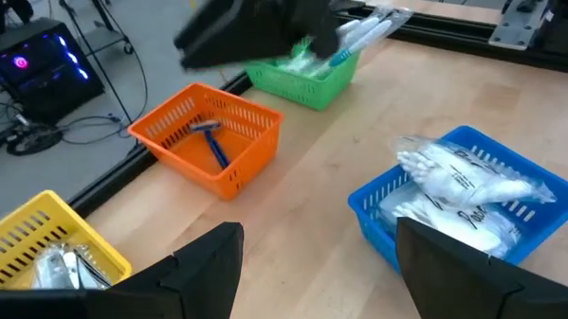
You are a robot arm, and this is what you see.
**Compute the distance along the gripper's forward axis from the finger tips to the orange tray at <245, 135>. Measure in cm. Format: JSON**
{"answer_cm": 29.1}

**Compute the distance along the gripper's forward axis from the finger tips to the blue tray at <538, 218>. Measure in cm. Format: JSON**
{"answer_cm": 13.0}

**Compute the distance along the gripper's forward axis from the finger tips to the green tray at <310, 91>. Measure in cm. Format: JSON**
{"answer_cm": 31.9}

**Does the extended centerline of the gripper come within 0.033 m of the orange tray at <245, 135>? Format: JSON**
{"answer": false}

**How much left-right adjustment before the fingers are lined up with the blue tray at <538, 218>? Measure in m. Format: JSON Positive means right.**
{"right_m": 0.198}

